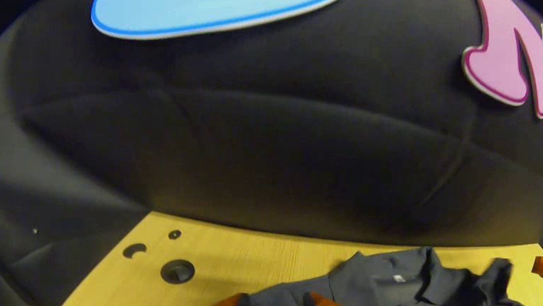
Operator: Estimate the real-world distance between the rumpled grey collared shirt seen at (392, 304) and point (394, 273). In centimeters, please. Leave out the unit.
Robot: 6.5
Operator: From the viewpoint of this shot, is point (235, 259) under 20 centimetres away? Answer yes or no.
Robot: No
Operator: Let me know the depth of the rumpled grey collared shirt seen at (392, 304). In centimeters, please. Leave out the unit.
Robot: 21.1
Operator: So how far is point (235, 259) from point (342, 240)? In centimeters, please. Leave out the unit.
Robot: 18.2
